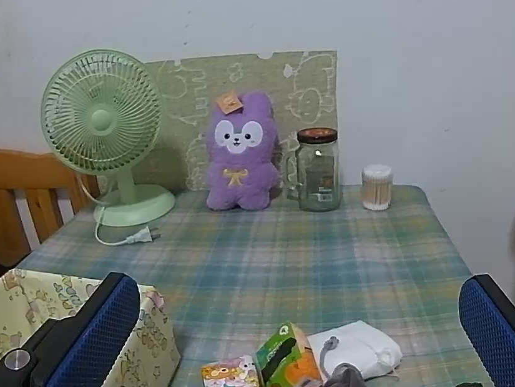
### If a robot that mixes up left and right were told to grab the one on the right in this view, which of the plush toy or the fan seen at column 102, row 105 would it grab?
The fan

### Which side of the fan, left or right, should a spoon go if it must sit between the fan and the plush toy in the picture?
Right

